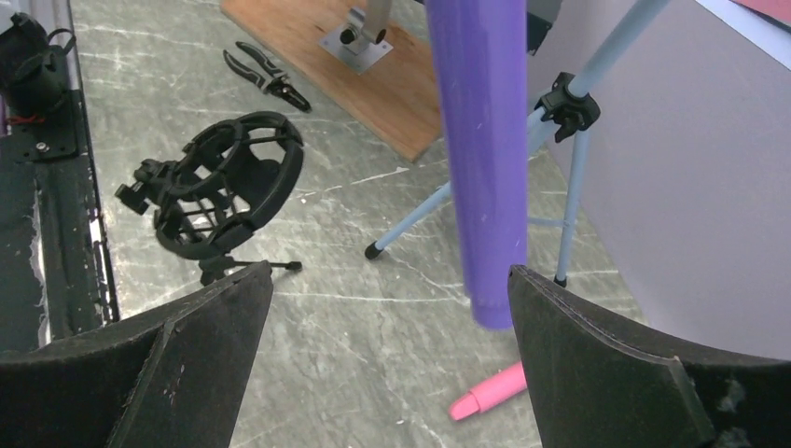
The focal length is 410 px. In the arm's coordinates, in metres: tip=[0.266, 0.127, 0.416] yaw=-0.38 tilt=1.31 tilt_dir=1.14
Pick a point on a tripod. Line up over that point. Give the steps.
Tripod: pixel (567, 112)
Going straight down, the gripper lands at: (331, 369)
Offset right in the image: about 0.192 m
Offset up in the image: about 0.214 m
Image right, in the arm's axes = (cos(yaw), sin(yaw)) = (cos(-0.38), sin(-0.38)) = (0.929, -0.371)
Image up, in the arm's axes = (-sin(yaw), cos(yaw)) = (0.371, 0.929)
Move = offset right * image right + offset up * image up = 0.192 * (0.929, -0.371) + 0.214 * (0.371, 0.929) = (0.258, 0.128) m
New position = tip + move = (0.266, 0.127) + (0.258, 0.128) = (0.524, 0.255) m
Length of the move = sqrt(0.258^2 + 0.128^2) = 0.288 m
Lined up before the move (within 0.02 m)? 0.288 >= 0.02, so no
